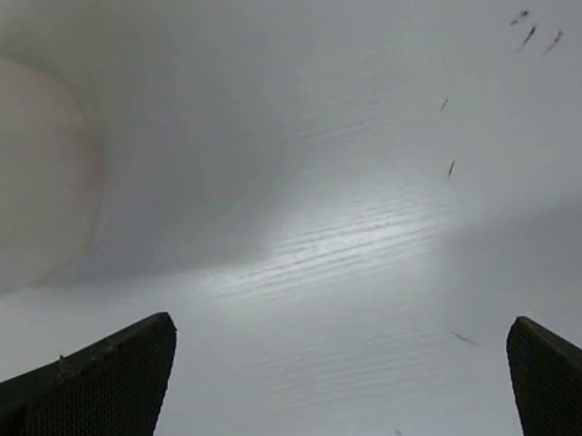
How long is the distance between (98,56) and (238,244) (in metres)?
0.161

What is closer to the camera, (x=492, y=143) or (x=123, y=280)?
(x=492, y=143)

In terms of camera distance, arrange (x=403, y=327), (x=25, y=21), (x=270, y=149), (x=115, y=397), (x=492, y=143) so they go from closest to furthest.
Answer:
(x=115, y=397)
(x=492, y=143)
(x=403, y=327)
(x=270, y=149)
(x=25, y=21)

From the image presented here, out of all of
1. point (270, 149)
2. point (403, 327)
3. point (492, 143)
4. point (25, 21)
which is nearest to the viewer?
point (492, 143)

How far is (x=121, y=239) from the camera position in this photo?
0.407 m

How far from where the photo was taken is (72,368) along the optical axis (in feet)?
0.359

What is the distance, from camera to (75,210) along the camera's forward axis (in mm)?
392

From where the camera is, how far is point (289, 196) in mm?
355

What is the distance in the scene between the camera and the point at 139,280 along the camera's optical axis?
40.2 centimetres

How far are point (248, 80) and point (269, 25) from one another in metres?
0.035

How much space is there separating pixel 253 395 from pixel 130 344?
10.18 inches

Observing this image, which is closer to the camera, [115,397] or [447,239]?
[115,397]

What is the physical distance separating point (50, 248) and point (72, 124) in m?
0.083

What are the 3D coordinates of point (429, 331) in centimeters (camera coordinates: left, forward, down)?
(-8.0, 32.2, 6.6)

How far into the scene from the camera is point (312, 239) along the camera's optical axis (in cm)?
35.0

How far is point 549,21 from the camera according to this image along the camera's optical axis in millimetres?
291

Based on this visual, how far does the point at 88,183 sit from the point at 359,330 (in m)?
0.205

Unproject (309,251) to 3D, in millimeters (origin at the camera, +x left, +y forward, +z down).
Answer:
(-12, 351, 21)

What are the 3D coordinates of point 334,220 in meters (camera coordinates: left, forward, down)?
(-0.027, 0.343, 0.002)

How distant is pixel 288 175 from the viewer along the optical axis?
1.164ft

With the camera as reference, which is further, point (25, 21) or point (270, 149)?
point (25, 21)

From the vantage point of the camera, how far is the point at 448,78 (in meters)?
0.313

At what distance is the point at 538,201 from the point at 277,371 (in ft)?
0.621
